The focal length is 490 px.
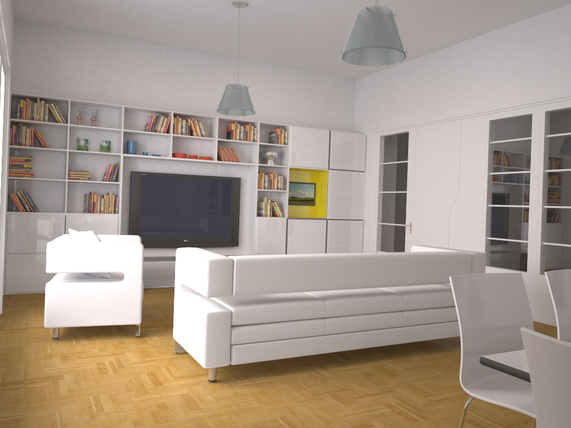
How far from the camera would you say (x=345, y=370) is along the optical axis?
3.69 metres

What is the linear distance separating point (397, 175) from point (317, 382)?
6236 millimetres

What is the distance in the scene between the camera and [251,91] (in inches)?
312

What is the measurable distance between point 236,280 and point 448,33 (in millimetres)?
4731

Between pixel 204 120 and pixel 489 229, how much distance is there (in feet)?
14.1

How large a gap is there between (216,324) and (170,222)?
4.12 m

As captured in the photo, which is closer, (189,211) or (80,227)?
(80,227)

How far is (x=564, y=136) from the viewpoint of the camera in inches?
213

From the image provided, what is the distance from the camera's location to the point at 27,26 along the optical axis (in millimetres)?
6449

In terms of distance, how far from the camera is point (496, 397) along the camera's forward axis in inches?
79.9

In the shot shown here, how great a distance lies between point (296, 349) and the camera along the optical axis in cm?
356

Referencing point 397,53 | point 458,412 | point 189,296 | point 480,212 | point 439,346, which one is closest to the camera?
point 458,412

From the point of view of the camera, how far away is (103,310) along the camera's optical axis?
4239mm

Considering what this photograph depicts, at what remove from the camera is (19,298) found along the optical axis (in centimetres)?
587

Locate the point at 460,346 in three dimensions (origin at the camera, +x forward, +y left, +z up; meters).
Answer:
(4.45, -1.57, -1.29)

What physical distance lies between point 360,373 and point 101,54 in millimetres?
5577

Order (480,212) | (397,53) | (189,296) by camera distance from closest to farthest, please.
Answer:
(397,53), (189,296), (480,212)

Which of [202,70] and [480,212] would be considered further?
[202,70]

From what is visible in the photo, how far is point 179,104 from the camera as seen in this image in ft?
24.2

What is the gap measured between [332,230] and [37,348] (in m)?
5.11

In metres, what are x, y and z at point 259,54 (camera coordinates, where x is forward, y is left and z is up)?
(7.57, 0.40, 2.28)

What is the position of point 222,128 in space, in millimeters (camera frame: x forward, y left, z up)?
(7614, 966, 1159)

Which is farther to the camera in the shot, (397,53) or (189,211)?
(189,211)
